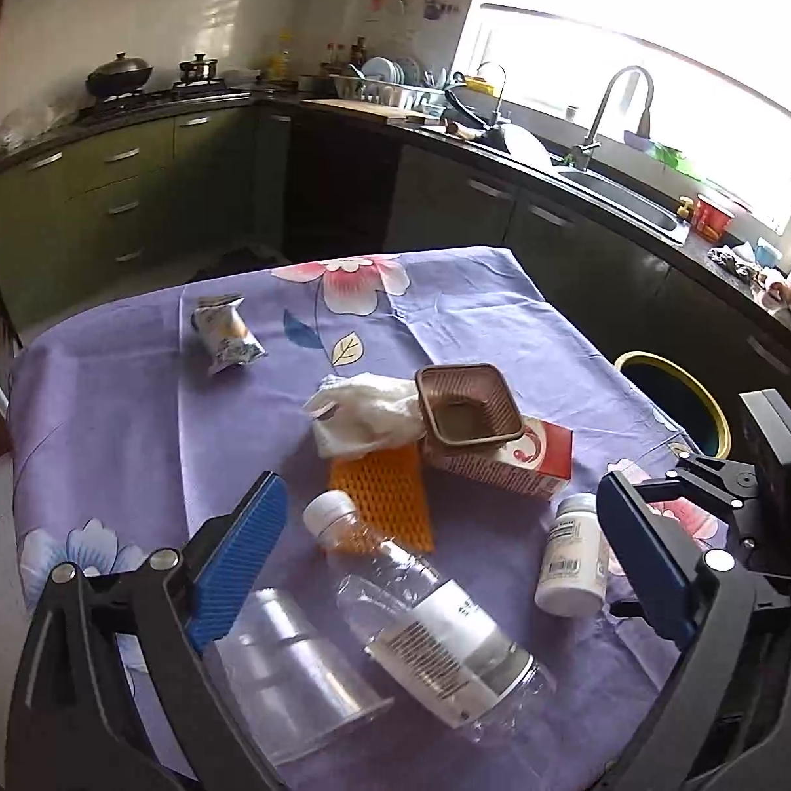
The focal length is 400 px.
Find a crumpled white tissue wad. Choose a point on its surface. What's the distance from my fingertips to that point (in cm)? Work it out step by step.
Where the fingertips would meet: pixel (440, 473), depth ≈ 13.1 cm
Crumpled white tissue wad: pixel (366, 413), depth ≈ 28.5 cm
Forward = object depth - fingertip depth = 28.5 - 13.1 = 15.4 cm
Right of the fingertips ≈ -5.3 cm
Down from the fingertips ≈ -0.2 cm
Straight-line distance = √(forward² + right² + down²) = √(15.4² + (-5.3)² + (-0.2)²) = 16.3 cm
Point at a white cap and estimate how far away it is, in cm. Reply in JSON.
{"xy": [329, 510], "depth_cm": 21.9}
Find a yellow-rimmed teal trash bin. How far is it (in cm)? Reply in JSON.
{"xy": [683, 398], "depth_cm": 60.7}
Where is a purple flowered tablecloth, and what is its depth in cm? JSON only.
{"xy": [135, 411], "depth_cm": 26.3}
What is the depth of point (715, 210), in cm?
95.7
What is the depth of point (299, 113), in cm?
122.2
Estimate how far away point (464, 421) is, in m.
0.304
